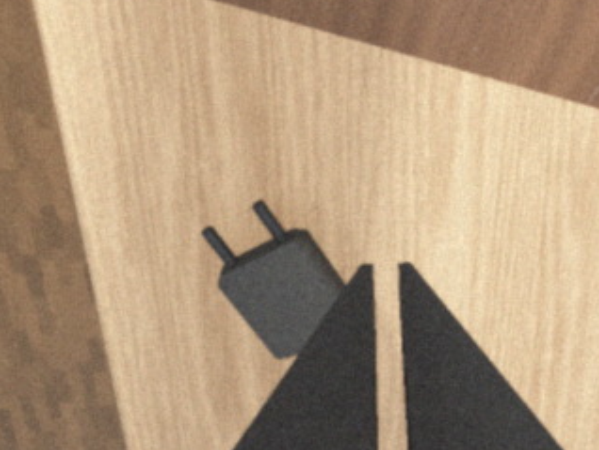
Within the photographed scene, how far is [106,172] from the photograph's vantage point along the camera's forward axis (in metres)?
0.223

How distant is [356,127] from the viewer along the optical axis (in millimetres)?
208

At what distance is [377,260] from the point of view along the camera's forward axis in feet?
0.764

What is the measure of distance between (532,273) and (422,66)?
0.085 m

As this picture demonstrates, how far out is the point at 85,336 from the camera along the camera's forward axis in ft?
4.777

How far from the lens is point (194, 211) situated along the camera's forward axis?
9.00 inches

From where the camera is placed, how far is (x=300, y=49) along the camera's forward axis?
0.646 feet

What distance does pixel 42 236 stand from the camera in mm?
1339

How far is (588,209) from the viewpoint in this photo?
0.216 metres

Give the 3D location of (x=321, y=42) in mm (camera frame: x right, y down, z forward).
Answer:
(6, -53, 195)

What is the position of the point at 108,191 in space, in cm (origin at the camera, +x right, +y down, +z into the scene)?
(-6.0, -1.2, 22.7)
